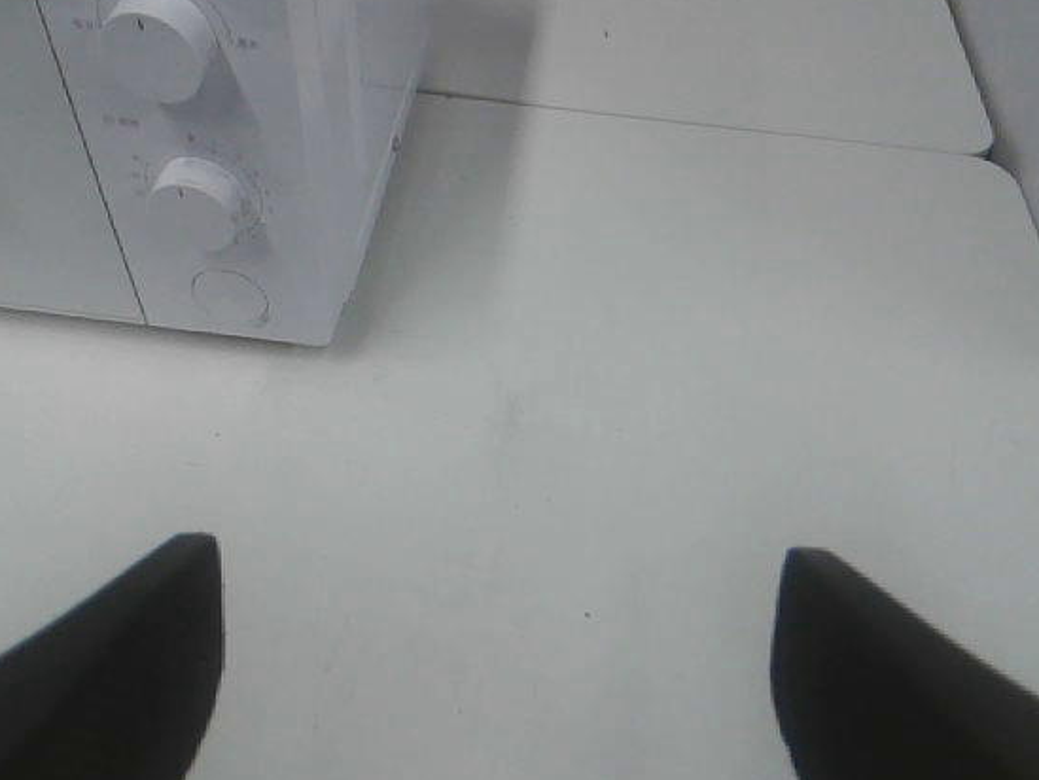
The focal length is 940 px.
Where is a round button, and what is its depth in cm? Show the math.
Location: (229, 296)
Edge pixels: (193, 300), (267, 300)
Size in pixels = 267 - 193 = 74 px
Real size ~ 3.5 cm
Depth = focal length * real size / size in pixels = 940 * 3.5 / 74 = 44.5 cm
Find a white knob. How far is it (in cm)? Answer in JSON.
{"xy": [158, 36], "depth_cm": 32.2}
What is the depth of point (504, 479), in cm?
43.8
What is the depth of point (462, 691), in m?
0.374
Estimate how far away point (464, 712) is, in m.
0.369
